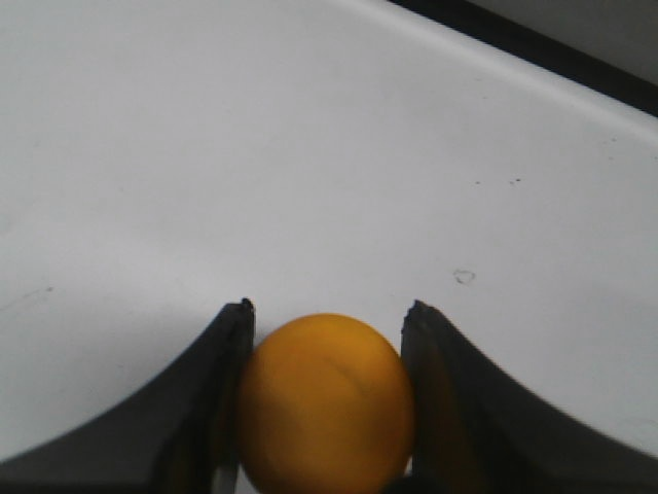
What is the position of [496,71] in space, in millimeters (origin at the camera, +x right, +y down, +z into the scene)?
(79, -73, 242)

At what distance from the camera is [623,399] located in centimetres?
20.6

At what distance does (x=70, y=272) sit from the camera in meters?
0.170

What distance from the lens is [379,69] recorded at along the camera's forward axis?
226mm

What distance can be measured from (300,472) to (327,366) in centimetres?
2.0

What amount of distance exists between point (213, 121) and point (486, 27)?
0.143 m

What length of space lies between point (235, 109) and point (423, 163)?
0.082m

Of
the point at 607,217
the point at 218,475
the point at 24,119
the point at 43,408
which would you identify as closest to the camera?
the point at 218,475

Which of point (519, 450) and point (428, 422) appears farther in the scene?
point (428, 422)

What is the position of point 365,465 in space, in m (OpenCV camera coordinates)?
(0.007, 0.046, 0.096)

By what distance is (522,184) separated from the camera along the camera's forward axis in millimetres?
226

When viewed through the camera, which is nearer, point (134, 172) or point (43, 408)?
point (43, 408)

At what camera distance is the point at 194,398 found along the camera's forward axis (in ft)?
0.256

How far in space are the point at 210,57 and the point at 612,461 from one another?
194 mm

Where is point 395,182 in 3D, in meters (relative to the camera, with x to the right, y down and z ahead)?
(0.027, -0.017, 0.211)

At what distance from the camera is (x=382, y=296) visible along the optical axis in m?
0.194

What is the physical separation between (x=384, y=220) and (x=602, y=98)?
0.453 ft

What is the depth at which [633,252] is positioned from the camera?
0.229 meters

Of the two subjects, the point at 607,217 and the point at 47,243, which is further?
the point at 607,217

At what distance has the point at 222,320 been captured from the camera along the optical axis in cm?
11.0

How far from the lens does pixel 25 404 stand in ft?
0.509

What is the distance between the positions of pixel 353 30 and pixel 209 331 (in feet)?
0.558

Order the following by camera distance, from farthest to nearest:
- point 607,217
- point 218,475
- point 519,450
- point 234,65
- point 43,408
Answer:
point 607,217
point 234,65
point 43,408
point 218,475
point 519,450
